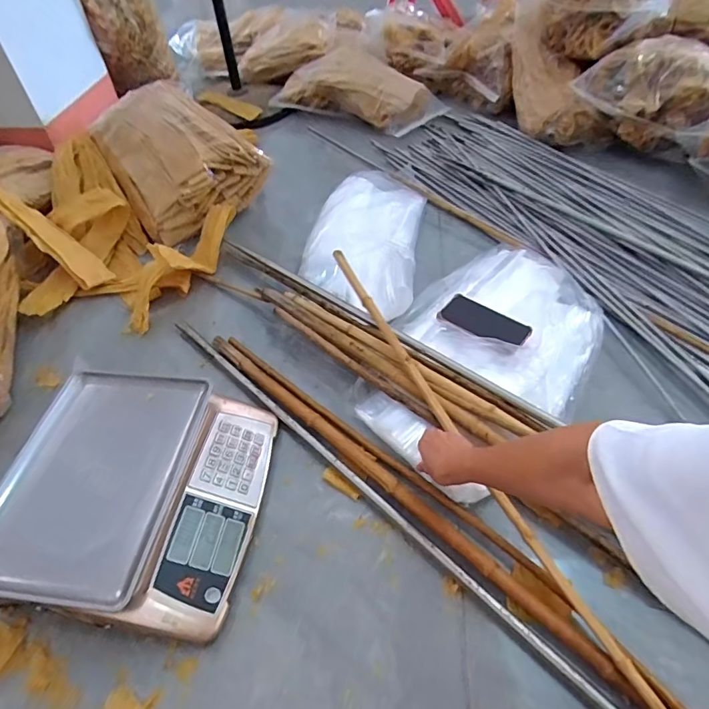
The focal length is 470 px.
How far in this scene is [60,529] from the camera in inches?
23.69

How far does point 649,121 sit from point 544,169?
0.897ft

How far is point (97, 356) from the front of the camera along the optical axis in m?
0.919

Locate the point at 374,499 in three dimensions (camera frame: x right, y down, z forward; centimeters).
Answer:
(3.0, 21.5, 69.1)

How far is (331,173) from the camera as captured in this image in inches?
54.14

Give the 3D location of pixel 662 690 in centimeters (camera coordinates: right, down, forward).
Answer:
(34.0, 37.1, 51.6)

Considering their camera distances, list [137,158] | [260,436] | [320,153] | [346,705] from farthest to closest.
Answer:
[320,153]
[137,158]
[260,436]
[346,705]

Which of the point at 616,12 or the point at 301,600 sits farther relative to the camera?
the point at 616,12

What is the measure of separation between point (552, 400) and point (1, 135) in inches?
56.65

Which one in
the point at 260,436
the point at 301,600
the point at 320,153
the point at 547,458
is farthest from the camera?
the point at 320,153

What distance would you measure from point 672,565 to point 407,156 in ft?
4.320

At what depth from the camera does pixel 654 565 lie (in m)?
0.282

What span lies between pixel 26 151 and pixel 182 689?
1.196m

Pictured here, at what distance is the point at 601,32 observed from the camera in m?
1.221

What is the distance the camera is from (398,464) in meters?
0.726

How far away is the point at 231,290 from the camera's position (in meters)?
1.021

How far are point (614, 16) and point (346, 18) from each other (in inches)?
39.36

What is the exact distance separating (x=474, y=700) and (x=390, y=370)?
458 millimetres

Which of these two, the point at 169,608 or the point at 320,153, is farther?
the point at 320,153

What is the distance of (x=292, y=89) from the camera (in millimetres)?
1599

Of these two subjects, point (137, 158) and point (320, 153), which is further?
point (320, 153)

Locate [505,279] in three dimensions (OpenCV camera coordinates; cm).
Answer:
(30.2, -15.1, 93.8)

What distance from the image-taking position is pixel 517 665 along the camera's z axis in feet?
1.858
